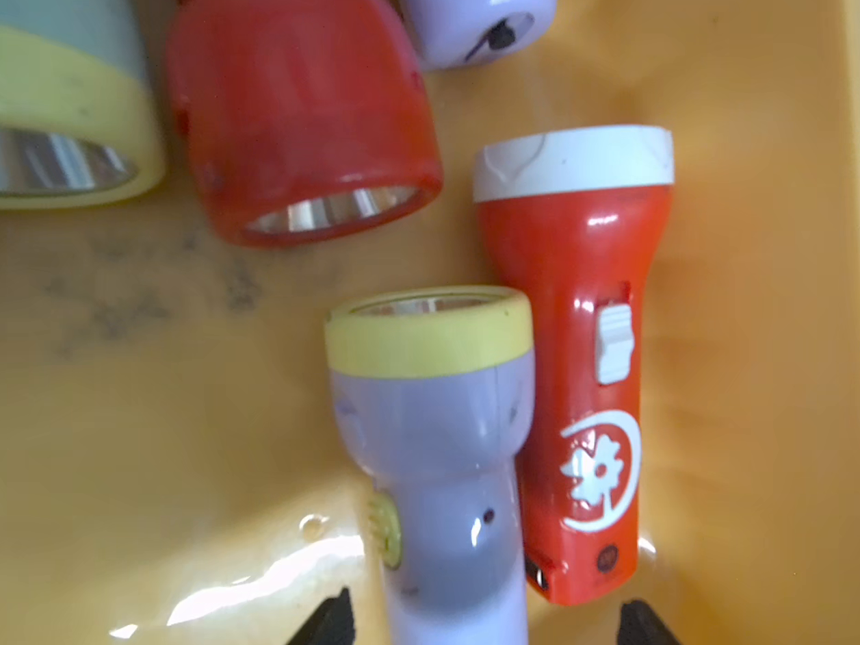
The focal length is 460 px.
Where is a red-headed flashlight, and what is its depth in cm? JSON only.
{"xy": [294, 109], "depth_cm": 7.3}
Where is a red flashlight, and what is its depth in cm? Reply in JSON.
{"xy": [585, 409], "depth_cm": 11.4}
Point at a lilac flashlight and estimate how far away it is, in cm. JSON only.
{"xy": [442, 507], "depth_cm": 9.7}
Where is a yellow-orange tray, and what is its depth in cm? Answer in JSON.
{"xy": [778, 323], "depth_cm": 10.8}
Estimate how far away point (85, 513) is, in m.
0.101
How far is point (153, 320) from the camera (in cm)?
10.1
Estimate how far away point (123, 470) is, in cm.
10.2
